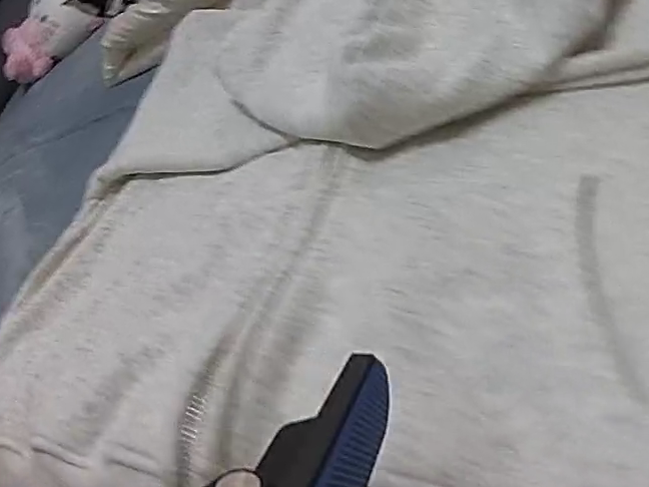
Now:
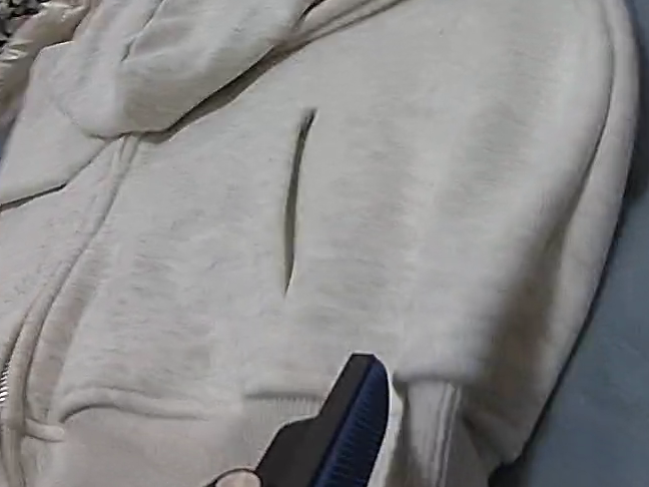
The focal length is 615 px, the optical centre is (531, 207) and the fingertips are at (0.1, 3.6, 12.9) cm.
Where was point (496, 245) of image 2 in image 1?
out of view
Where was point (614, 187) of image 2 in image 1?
out of view
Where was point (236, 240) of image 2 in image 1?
[536, 320]
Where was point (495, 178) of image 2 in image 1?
out of view
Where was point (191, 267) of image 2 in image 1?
[473, 337]
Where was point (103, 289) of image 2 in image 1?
[332, 330]
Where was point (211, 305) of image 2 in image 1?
[509, 387]
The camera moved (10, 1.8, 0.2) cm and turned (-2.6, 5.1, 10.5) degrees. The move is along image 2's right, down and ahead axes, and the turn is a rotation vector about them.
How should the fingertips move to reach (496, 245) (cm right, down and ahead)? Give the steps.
Match in image 1: out of view, so can't triangulate
Estimated depth ≈ 15.4 cm
Right of the camera = (x - centre x) * depth / focal length = (496 - 531) * 15.4 / 615 = -0.9 cm
Down from the camera = (y - centre y) * depth / focal length = (245 - 207) * 15.4 / 615 = 1.0 cm
From the fingertips = (right, down, depth) - fingertips = (-0.9, 1.0, 15.4) - (0.1, 3.6, 12.9) = (-1.0, -2.6, 2.5) cm
Between the fingers? no
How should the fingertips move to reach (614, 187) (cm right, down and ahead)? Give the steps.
Match in image 1: out of view, so can't triangulate
Estimated depth ≈ 17.2 cm
Right of the camera = (x - centre x) * depth / focal length = (614 - 531) * 17.2 / 615 = 2.3 cm
Down from the camera = (y - centre y) * depth / focal length = (187 - 207) * 17.2 / 615 = -0.6 cm
From the fingertips = (right, down, depth) - fingertips = (2.3, -0.6, 17.2) - (0.1, 3.6, 12.9) = (2.2, -4.2, 4.3) cm
Between the fingers? no
